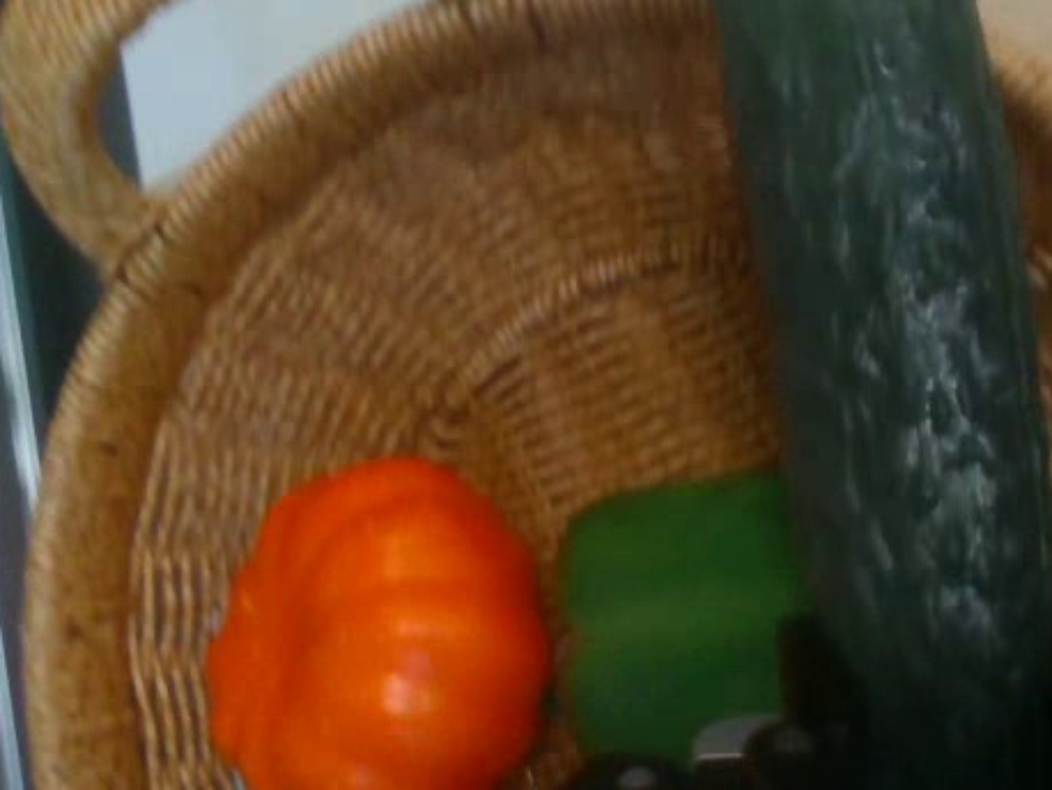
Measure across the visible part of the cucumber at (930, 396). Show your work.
Real size: about 3.1 cm
Endpoints: (783, 420), (1037, 379)
Size in the image = sqrt((1037 - 783)^2 + (420 - 379)^2) = 257 px
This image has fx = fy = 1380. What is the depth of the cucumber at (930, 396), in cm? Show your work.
Depth = focal length * real size / size in the image = 1380 * 3.1 / 257 = 16.6 cm
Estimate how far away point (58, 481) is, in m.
0.289
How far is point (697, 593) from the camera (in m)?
0.246
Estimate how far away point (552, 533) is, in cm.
32.5
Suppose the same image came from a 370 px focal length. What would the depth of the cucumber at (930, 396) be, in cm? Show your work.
Depth = focal length * real size / size in the image = 370 * 3.1 / 257 = 4.5 cm
